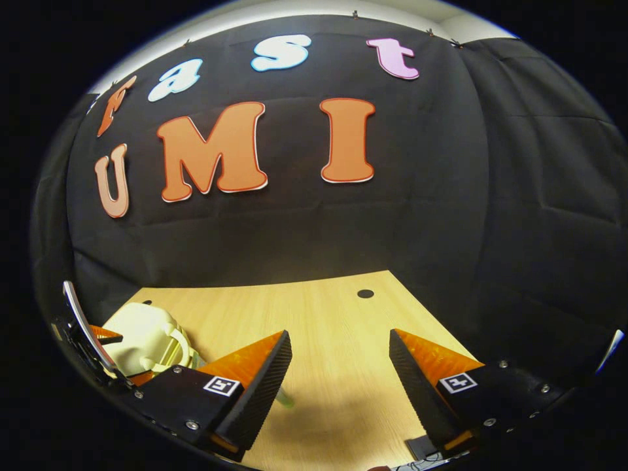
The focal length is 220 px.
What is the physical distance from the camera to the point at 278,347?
0.119 m

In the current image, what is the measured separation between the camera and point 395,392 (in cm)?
26.7

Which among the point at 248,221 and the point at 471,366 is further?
the point at 248,221

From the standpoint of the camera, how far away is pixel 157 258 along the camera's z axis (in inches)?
25.05

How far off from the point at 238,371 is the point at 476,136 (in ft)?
2.913

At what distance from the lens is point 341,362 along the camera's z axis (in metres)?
0.373

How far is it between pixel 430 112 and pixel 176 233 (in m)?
0.972

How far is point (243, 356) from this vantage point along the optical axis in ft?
0.343

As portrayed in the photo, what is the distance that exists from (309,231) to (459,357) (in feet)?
1.938

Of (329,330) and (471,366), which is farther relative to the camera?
(329,330)

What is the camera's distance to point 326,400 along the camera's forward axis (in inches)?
10.82

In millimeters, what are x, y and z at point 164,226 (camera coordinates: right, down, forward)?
(-518, -38, 593)

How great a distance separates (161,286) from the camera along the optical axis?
68.6 cm

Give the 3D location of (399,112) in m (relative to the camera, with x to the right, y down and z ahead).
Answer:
(0.254, -0.445, 0.517)

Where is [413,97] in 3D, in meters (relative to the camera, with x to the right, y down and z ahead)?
(0.310, -0.526, 0.493)

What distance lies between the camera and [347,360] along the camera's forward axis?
37.7cm

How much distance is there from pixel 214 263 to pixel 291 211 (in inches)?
13.46

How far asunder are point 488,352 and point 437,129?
104.4 cm

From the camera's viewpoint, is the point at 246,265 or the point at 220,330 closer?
the point at 220,330

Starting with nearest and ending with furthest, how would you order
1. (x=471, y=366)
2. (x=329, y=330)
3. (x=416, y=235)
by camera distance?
(x=471, y=366), (x=329, y=330), (x=416, y=235)

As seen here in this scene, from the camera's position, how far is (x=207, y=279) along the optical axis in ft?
2.282

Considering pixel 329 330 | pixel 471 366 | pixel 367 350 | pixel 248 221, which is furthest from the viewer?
pixel 248 221

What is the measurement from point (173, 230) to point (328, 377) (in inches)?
26.31
